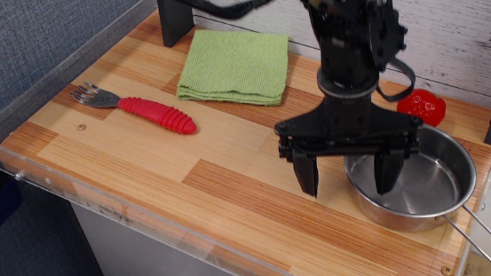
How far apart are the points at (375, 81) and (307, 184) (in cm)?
10.4
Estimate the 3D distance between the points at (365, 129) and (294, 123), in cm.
5.1
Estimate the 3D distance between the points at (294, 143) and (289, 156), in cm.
1.5
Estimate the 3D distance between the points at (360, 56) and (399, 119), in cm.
7.9
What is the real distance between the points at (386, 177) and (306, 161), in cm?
6.1
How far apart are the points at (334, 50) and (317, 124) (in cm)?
7.2
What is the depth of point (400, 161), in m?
0.38
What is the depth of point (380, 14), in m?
0.30
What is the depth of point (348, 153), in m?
0.40
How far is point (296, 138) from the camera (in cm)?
39.0
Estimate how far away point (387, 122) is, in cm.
37.8
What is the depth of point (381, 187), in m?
0.41
